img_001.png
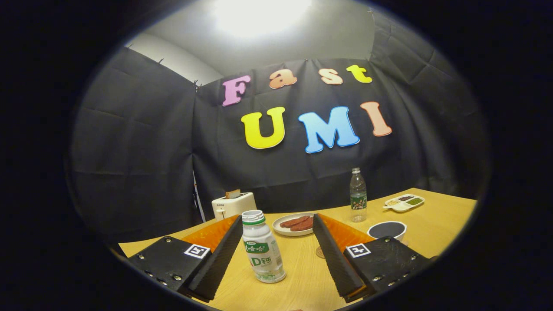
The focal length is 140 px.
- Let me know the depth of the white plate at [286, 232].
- It's 377 mm away.
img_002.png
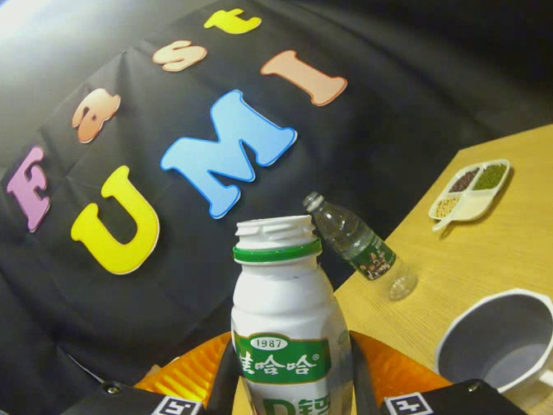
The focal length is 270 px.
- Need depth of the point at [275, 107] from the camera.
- Its depth is about 724 mm.
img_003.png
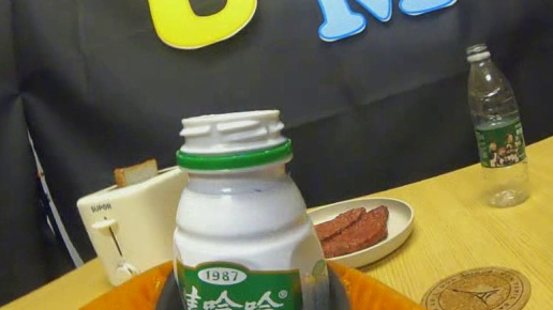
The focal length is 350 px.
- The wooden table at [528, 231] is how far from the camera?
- The depth is 276 mm.
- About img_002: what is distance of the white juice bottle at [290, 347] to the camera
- 92 mm from the camera.
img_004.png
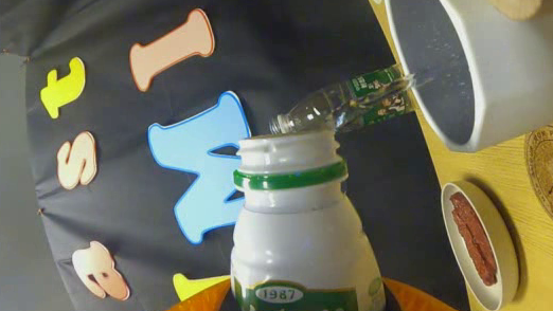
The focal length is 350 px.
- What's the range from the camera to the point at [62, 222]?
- About 980 mm from the camera.
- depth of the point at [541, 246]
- The camera is 215 mm from the point at [541, 246].
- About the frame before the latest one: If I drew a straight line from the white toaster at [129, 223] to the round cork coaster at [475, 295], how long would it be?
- They're about 395 mm apart.
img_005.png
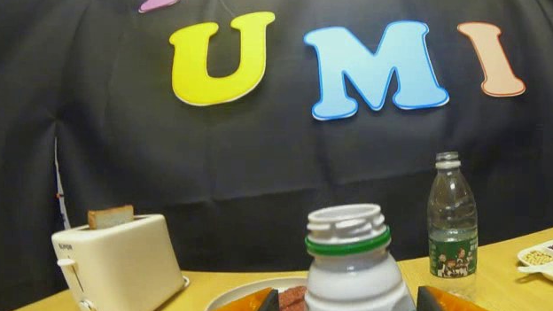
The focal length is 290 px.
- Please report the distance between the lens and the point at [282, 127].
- Depth: 658 mm.
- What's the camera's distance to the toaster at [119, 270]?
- It's about 314 mm away.
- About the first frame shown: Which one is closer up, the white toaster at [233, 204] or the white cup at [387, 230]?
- The white cup is nearer the lens.
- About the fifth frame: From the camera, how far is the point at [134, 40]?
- The camera is 783 mm from the point at [134, 40].
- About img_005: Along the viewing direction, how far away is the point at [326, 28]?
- Maybe 675 mm.
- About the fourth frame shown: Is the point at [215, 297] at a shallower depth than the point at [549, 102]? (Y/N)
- N
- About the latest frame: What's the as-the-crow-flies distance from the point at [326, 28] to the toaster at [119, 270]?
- I'd say 721 mm.
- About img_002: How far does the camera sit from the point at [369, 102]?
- It's 712 mm away.
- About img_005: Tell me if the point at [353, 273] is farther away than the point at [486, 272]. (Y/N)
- N
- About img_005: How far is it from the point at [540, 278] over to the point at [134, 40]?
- Just about 1152 mm.
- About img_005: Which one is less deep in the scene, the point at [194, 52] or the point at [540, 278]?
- The point at [540, 278] is nearer.
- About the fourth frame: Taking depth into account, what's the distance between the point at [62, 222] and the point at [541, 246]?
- approx 1217 mm
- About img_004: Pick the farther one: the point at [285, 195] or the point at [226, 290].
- The point at [226, 290], it's more distant.
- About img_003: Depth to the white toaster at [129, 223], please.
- Its depth is about 418 mm.
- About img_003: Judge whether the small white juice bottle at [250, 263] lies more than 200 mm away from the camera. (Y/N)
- N
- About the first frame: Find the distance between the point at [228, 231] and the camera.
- The point at [228, 231] sits about 102 mm away.
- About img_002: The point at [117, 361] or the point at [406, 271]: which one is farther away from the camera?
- The point at [117, 361] is further away.
